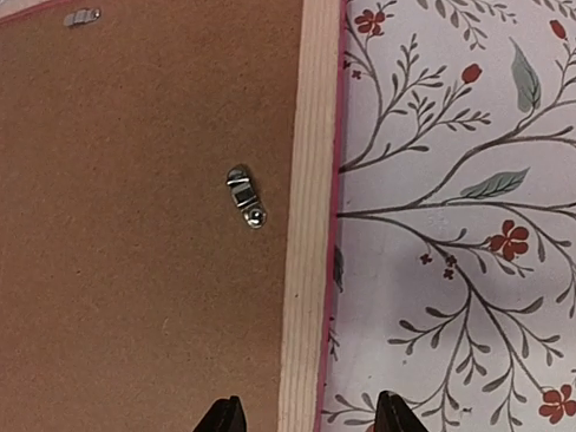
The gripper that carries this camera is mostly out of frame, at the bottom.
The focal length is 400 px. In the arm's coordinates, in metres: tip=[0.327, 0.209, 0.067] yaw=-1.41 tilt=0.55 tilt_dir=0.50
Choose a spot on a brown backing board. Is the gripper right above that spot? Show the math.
Brown backing board: at (102, 300)
Spot straight below the gripper: (336, 352)
Offset right in the picture ≈ -0.101 m
Offset up in the picture ≈ 0.019 m
Picture right, in the arm's axes = (cos(yaw), sin(yaw)) = (cos(-1.41), sin(-1.41)) = (0.160, -0.987)
Picture up, in the arm's axes = (-sin(yaw), cos(yaw)) = (0.987, 0.160)
Move = offset right × picture right + offset up × picture up = -0.101 × (0.160, -0.987) + 0.019 × (0.987, 0.160) = (0.003, 0.103) m
Target = tip + move = (0.327, 0.209) + (0.003, 0.103) = (0.330, 0.312) m
Length of the move = √(0.003² + 0.103²) = 0.103 m
Lined up (within 0.02 m)? 0.103 ≥ 0.02, so no
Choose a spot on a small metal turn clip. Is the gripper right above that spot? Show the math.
Small metal turn clip: at (246, 200)
Spot straight below the gripper: (336, 352)
Offset right in the picture ≈ -0.031 m
Offset up in the picture ≈ 0.060 m
Picture right, in the arm's axes = (cos(yaw), sin(yaw)) = (cos(-1.41), sin(-1.41)) = (0.160, -0.987)
Picture up, in the arm's axes = (-sin(yaw), cos(yaw)) = (0.987, 0.160)
Move = offset right × picture right + offset up × picture up = -0.031 × (0.160, -0.987) + 0.060 × (0.987, 0.160) = (0.054, 0.040) m
Target = tip + move = (0.327, 0.209) + (0.054, 0.040) = (0.381, 0.249) m
Length of the move = √(0.054² + 0.040²) = 0.067 m
Lined up (within 0.02 m)? 0.067 ≥ 0.02, so no
